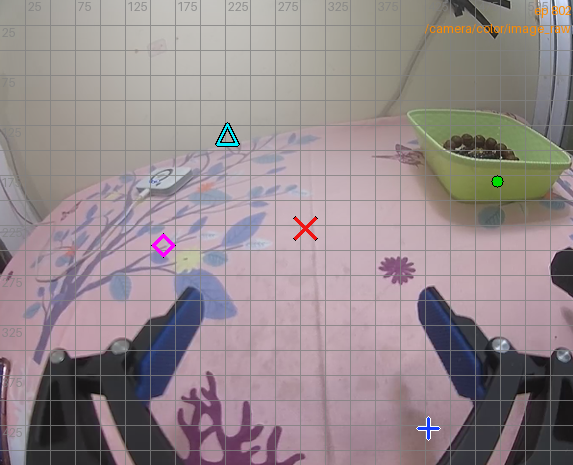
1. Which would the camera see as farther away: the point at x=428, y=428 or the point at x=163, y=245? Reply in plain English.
The farther one is the point at x=163, y=245.
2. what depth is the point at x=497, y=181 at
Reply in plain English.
Looks like 6.9 inches.
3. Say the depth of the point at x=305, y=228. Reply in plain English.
It's roughly 9.1 inches from the lens.
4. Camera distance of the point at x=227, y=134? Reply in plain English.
Somewhere near 16.7 inches.
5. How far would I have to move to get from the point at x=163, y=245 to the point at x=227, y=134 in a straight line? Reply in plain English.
That's roughly 9.9 inches.
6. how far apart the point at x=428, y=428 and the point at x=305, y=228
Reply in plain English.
I'd say 7.2 inches.
